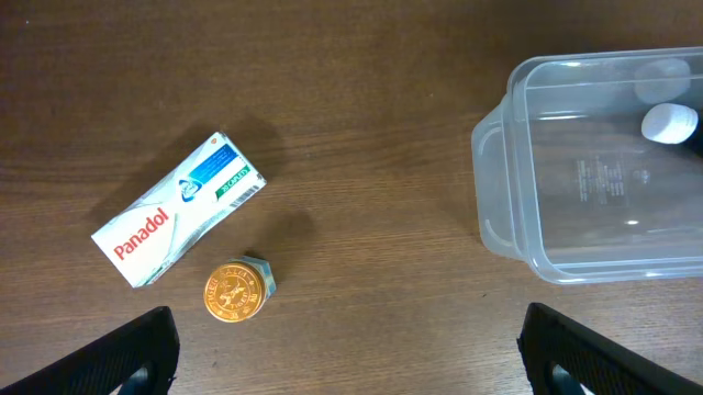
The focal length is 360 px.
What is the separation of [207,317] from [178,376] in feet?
0.16

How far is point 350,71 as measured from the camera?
12.05 inches

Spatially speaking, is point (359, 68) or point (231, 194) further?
point (359, 68)

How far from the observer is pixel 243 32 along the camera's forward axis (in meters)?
0.31

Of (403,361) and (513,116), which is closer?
(513,116)

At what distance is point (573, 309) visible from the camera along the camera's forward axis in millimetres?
295

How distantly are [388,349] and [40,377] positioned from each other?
25.6cm

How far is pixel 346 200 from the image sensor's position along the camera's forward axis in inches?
11.61

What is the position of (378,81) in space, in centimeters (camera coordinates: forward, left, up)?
(30.6, -2.2, 10.0)

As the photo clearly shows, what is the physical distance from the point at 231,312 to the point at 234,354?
0.07 metres

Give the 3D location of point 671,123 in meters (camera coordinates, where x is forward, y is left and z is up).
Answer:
(0.282, -0.254, 0.060)

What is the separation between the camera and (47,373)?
0.06 m

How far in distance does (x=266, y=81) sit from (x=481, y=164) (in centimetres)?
19.4

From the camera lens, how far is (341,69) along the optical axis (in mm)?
306

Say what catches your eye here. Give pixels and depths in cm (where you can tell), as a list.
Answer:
- tub (495,165)
- small gold-capped jar (235,291): 23.4 cm
- white Panadol box (176,209): 25.4 cm

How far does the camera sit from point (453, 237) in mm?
296

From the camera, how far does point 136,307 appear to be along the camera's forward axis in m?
0.28

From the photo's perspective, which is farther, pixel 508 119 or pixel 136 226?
pixel 136 226
